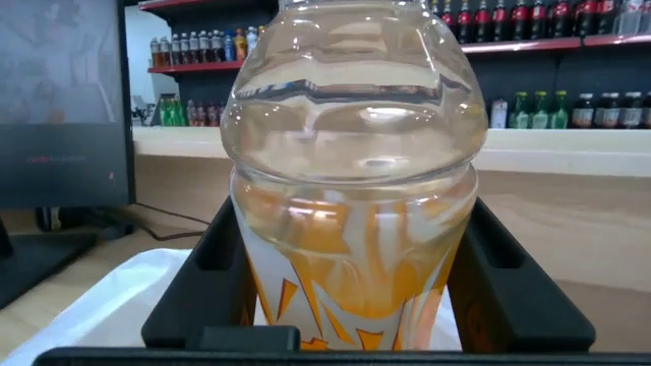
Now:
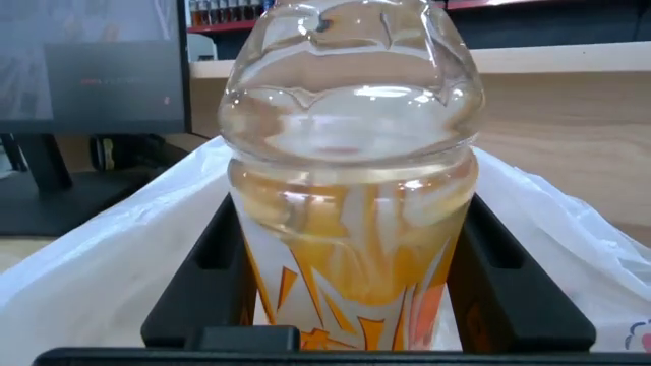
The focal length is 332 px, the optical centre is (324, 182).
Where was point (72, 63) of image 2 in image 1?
[18, 142]
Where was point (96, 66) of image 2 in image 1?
[42, 145]
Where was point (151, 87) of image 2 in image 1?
[95, 165]
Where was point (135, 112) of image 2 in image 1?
[80, 187]
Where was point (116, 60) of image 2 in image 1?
[62, 140]
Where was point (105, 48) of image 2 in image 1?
[51, 129]
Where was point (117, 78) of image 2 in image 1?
[63, 157]
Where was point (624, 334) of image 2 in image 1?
out of view
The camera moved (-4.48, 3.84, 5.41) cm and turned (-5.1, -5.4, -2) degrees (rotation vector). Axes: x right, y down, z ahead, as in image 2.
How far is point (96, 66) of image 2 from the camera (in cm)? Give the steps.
Match in image 1: (42, 145)
Lens distortion: small
Without the rotation = (42, 145) rotated by (5.1, 5.4, 2) degrees = (90, 110)
Disparity in y = 110 - 66 = 44 px
Pixels from centre = 110 - 182 = -72 px
Depth = (focal length · move down - pixels from centre · move ahead) / disparity = (332 · 3.84 - (-72) · 5.41) / 44 = (1274.88 - (-389.52)) / 44 = 1664.4 / 44 = 37.8 cm
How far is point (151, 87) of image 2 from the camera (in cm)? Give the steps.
Match in image 1: (95, 165)
Lens distortion: small
Without the rotation = (95, 165) rotated by (5.1, 5.4, 2) degrees = (138, 130)
Disparity in y = 130 - 87 = 43 px
Pixels from centre = 130 - 182 = -52 px
Depth = (focal length · move down - pixels from centre · move ahead) / disparity = (332 · 3.84 - (-52) · 5.41) / 43 = (1274.88 - (-281.32)) / 43 = 1556.2 / 43 = 36.2 cm
